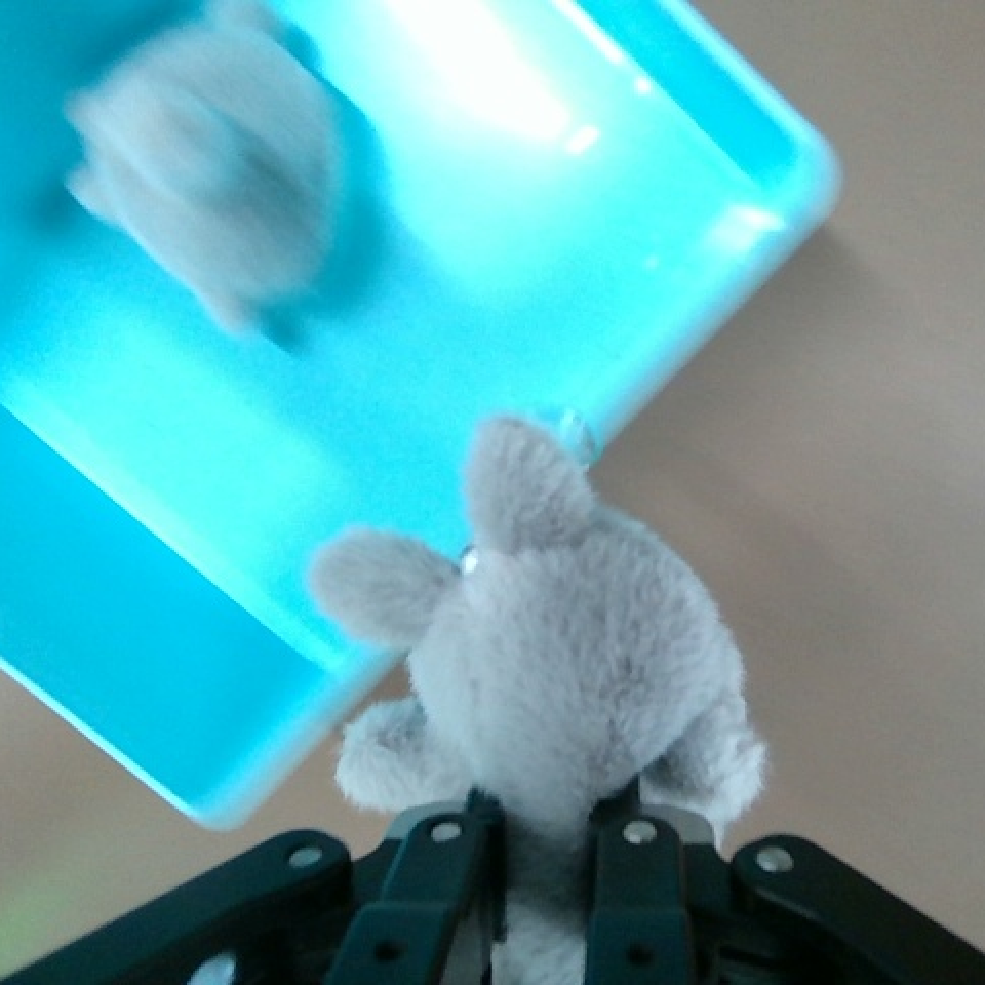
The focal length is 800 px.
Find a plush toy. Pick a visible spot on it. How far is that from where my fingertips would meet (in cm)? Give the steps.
Where the fingertips would meet: pixel (561, 802), depth: about 16.4 cm
Plush toy: pixel (575, 661), depth: about 12.9 cm
Forward = object depth - fingertip depth = 12.9 - 16.4 = -3.5 cm
Right of the fingertips: about 0.4 cm
Down from the fingertips: about -3.6 cm
Total distance = sqrt(forward^2 + right^2 + down^2) = sqrt((-3.5)^2 + 0.4^2 + (-3.6)^2) = 5.0 cm
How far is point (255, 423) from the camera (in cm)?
35.7
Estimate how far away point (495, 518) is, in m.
0.14
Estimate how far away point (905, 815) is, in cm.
38.9
